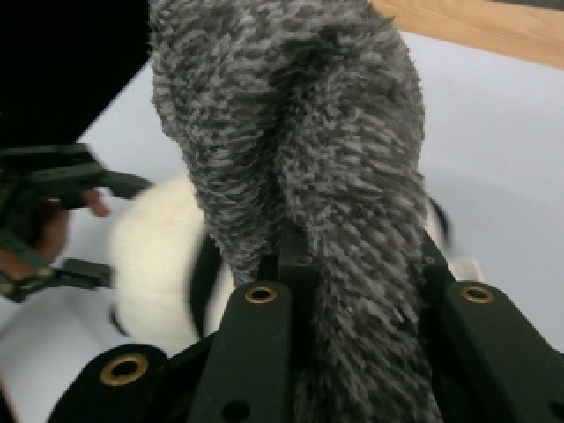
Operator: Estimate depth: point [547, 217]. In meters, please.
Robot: 0.240 m
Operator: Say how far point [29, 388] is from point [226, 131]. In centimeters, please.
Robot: 40.5 cm
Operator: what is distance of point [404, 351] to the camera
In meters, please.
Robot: 0.071 m
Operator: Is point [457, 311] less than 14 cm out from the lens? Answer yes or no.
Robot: Yes
